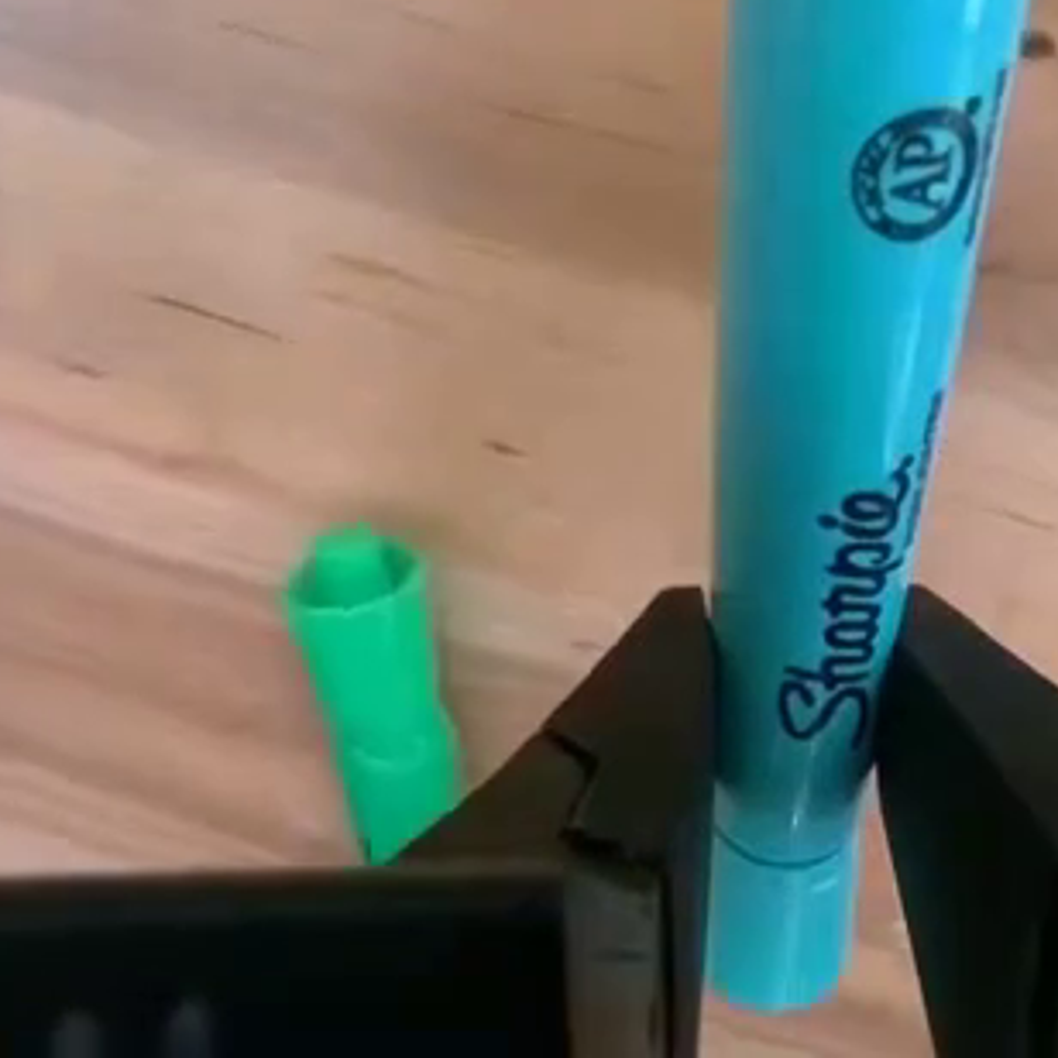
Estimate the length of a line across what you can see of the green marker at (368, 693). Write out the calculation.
Physical size ≈ 1.6 cm
Edges: (323, 708), (434, 672)
Size in pixels = √((434 - 323)² + (708 - 672)²) = 117 px
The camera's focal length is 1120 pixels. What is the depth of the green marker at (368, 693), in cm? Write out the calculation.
Depth = focal length · physical size / size in pixels = 1120 · 1.6 / 117 = 15.3 cm
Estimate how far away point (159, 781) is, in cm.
17.5
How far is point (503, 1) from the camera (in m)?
0.127
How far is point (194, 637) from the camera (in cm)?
16.3
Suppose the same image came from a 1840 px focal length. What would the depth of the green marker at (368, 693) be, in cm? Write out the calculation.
Depth = focal length · physical size / size in pixels = 1840 · 1.6 / 117 = 25.2 cm
